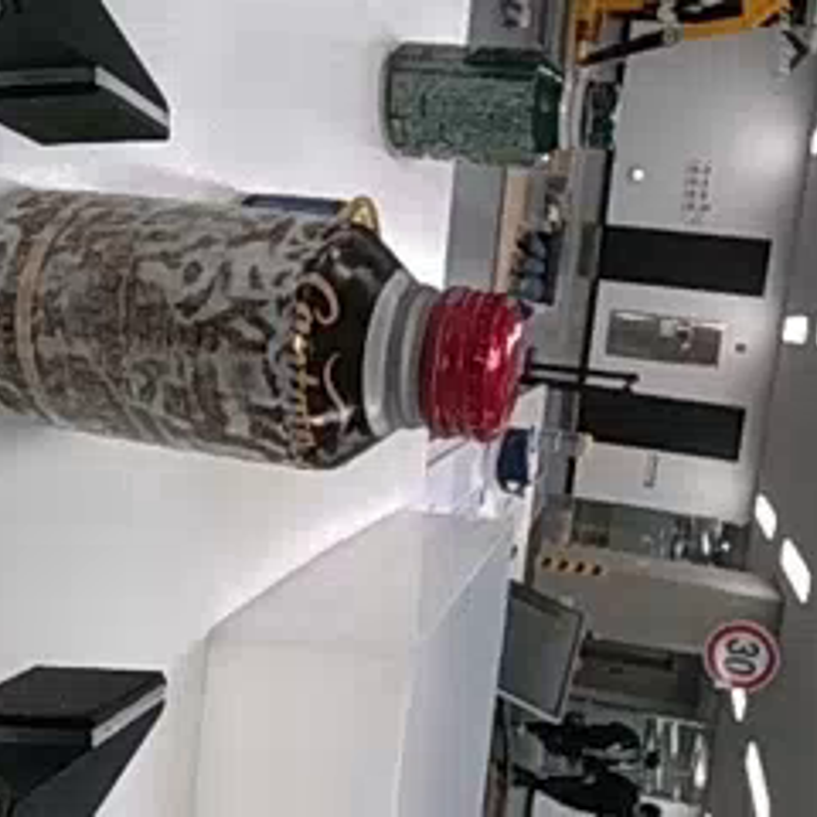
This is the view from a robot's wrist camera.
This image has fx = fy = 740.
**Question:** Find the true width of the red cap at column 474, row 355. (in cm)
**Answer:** roughly 2cm

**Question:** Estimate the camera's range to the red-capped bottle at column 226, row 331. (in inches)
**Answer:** roughly 6in

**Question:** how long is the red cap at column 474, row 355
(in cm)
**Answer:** roughly 3cm

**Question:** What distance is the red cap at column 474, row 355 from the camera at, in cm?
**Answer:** roughly 16cm

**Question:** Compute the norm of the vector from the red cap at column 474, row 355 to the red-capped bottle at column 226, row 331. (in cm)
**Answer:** roughly 5cm

